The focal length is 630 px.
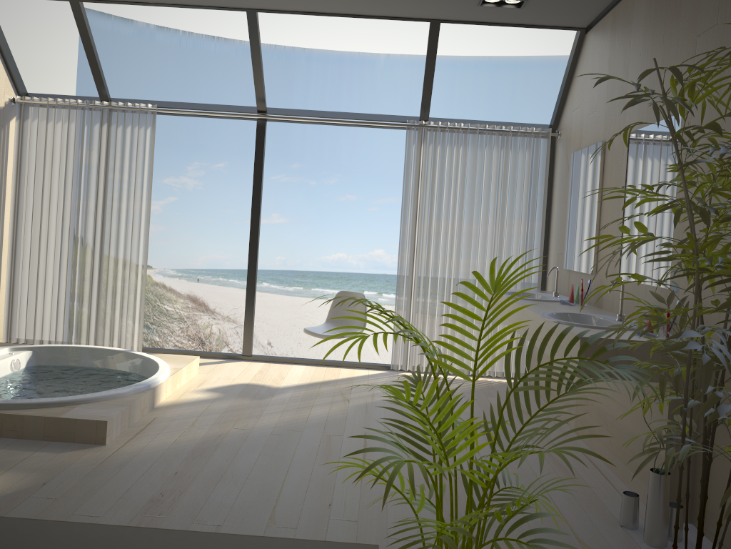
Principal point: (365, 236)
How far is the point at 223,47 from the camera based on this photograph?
49.6 feet

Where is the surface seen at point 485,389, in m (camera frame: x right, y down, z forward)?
(0.92, 1.18, 4.89)

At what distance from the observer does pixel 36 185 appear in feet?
17.4

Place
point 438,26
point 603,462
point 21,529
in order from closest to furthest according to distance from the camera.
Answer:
point 21,529 < point 603,462 < point 438,26

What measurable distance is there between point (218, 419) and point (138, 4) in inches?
121

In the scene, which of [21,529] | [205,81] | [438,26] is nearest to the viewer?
[21,529]

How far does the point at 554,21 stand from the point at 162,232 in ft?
39.2

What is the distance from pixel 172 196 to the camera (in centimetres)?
1478

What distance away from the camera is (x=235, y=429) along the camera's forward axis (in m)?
3.57

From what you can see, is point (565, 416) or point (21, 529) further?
point (565, 416)

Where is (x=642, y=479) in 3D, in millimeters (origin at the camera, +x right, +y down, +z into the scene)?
(1287, 1128, 2940)

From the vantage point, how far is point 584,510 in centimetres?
279

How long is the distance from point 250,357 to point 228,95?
1101cm

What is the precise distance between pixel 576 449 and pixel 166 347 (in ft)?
48.0

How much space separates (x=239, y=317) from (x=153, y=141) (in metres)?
10.6

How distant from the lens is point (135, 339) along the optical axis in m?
5.30

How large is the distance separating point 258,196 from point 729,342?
420 centimetres

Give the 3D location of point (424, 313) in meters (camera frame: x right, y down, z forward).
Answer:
(0.49, 0.64, 5.25)

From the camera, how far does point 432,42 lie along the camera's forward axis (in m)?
4.81

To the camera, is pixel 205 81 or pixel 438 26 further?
pixel 205 81

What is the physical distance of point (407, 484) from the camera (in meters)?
2.96

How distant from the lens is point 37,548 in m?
2.39

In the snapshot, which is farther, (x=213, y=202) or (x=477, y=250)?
(x=213, y=202)
